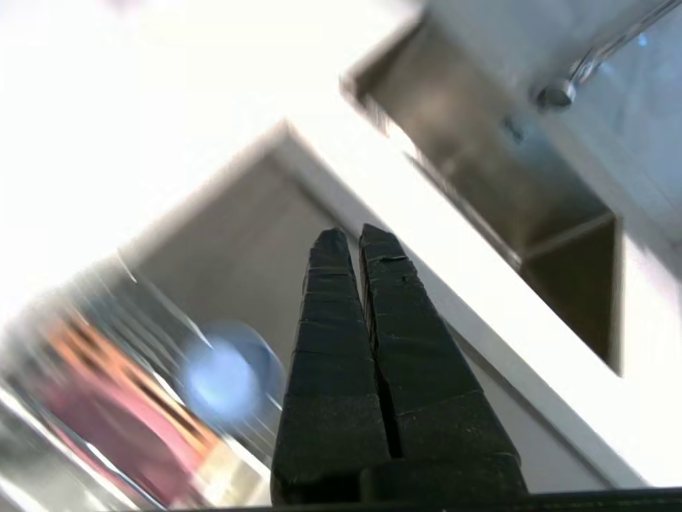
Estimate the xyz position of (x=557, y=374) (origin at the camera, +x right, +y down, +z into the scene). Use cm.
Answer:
(23.3, 12.8, 50.7)

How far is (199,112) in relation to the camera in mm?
383

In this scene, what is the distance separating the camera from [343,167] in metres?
0.463

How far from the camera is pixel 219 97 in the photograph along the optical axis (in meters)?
0.405

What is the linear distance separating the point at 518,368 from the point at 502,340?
0.040 metres

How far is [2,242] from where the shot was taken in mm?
251

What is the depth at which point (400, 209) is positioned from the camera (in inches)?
19.09

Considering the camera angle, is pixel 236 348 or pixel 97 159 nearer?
pixel 97 159

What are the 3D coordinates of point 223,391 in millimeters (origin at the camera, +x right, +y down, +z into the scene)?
(-148, 170, 575)

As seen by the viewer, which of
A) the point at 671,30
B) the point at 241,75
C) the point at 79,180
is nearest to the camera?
the point at 79,180

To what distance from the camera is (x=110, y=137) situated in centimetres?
32.2

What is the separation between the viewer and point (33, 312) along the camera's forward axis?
244mm

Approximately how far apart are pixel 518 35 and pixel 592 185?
309 mm

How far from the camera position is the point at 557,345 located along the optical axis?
529 millimetres

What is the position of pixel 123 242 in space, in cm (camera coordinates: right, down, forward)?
(-14.0, -0.9, 29.2)

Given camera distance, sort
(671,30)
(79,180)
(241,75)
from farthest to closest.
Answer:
(671,30)
(241,75)
(79,180)

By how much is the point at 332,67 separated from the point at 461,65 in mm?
436

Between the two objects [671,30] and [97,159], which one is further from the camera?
[671,30]

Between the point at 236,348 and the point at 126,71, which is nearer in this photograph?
the point at 126,71

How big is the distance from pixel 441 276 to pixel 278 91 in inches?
9.67

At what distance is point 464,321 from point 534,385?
0.347 feet

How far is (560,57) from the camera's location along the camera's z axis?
815 millimetres

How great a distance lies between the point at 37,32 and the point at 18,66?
39 millimetres
